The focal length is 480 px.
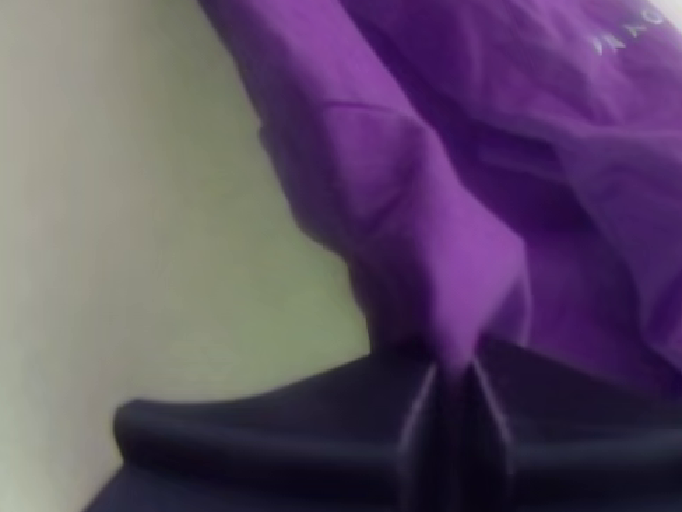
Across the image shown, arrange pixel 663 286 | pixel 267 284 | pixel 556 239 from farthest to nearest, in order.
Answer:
pixel 267 284 → pixel 556 239 → pixel 663 286

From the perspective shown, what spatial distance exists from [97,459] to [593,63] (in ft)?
0.961

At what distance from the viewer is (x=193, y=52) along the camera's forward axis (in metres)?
0.236

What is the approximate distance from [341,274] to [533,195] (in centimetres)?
8.6

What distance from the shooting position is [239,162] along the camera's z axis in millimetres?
221

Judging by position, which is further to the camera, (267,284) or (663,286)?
(267,284)

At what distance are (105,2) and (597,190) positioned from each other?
0.998ft

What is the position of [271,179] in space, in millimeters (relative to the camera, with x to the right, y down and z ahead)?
(-32, -34, 217)

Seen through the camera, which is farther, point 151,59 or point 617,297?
point 151,59

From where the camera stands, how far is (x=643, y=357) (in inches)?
6.24

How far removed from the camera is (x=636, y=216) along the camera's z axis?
147mm

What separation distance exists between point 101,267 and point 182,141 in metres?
0.076

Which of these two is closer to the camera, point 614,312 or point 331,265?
point 614,312

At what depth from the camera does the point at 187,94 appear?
231mm

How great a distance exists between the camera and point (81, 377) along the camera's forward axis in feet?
0.714

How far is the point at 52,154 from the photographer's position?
0.240 metres

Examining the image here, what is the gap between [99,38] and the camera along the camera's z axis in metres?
0.249

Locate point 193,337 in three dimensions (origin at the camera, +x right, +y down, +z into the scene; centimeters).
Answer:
(-6.9, 3.7, 21.2)

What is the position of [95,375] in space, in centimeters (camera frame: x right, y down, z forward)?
(-12.8, 6.1, 21.7)

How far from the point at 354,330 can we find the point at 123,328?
4.50 inches

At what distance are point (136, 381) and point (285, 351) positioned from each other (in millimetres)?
80

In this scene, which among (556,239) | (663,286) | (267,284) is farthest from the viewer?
(267,284)

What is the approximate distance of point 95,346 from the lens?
219mm
